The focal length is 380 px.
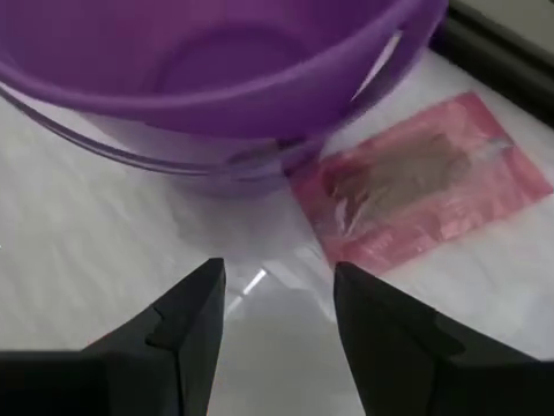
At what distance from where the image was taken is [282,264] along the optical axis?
0.594 ft

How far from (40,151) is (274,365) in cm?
16.9

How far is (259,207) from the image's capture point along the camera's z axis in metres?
0.189

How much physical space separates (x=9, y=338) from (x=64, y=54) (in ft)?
0.447

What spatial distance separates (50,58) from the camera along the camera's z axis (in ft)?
0.408

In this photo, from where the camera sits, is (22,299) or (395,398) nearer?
(395,398)

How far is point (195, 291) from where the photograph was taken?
0.259ft

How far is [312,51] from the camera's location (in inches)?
8.02

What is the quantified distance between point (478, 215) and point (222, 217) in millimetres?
124

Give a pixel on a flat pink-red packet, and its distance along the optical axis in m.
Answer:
(419, 184), 0.190 m

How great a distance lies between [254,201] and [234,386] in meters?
0.087

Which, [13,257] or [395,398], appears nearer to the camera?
[395,398]

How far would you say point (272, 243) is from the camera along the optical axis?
0.603 ft

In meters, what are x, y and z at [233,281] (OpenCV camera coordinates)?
(-0.021, 0.035, 0.179)

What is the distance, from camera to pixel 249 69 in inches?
8.20

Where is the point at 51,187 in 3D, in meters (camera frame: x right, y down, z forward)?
(-0.122, -0.011, 0.192)

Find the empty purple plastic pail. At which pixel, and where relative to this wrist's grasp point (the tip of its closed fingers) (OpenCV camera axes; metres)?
(188,69), offset (-0.052, -0.098, 0.099)

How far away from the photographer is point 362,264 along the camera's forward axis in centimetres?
18.0

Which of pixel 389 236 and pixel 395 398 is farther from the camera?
pixel 389 236
